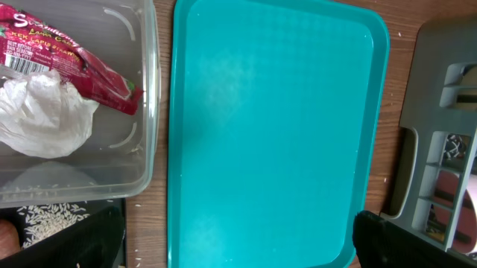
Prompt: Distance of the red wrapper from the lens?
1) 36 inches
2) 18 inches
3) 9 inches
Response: 3

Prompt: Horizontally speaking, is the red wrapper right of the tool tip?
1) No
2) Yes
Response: 1

